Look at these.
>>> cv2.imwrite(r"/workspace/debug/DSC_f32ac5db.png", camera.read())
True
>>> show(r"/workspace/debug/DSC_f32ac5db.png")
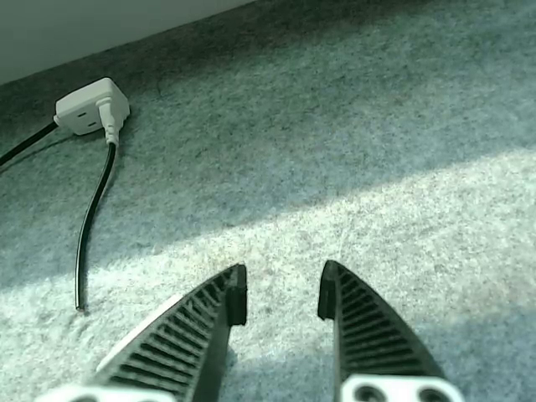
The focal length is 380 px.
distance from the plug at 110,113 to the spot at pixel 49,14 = 18 cm
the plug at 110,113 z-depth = 27 cm
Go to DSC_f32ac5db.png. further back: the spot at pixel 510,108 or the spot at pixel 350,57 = The spot at pixel 350,57
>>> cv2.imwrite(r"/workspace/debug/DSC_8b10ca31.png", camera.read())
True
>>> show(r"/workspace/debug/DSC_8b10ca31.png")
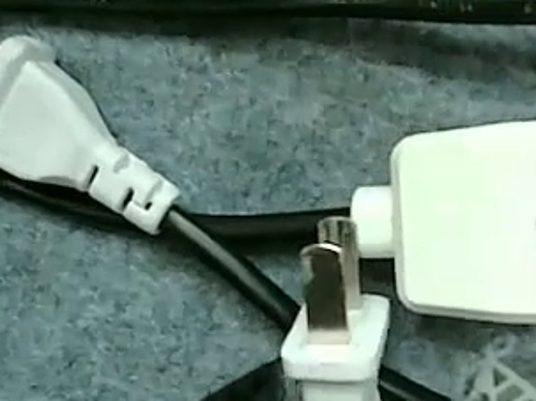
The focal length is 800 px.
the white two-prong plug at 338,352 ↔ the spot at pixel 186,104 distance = 6 cm
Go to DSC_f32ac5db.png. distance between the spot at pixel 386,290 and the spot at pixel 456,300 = 3 cm
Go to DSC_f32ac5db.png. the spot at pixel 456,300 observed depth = 16 cm
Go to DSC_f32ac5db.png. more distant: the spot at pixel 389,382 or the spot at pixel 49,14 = The spot at pixel 49,14
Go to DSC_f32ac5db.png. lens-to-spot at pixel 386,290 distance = 17 cm
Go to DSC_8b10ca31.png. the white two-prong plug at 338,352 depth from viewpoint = 12 cm
